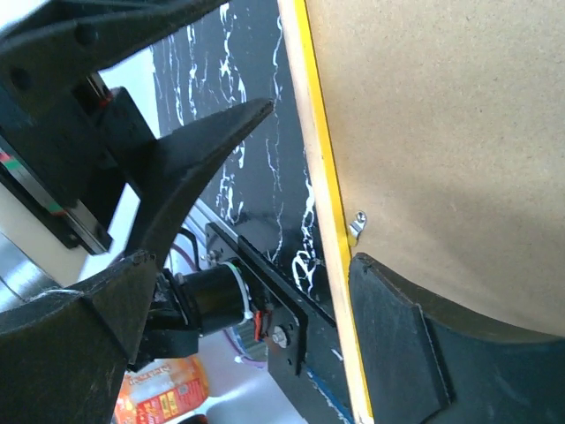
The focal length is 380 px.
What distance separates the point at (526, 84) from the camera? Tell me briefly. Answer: Looks like 12.7 centimetres.
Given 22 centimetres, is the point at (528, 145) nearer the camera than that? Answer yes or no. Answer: yes
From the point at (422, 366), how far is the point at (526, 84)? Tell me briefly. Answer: Around 10.0 centimetres, point to point.
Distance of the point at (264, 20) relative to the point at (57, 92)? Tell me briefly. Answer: About 17.4 centimetres.
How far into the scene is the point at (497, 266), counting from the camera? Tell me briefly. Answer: Maybe 14.8 centimetres.
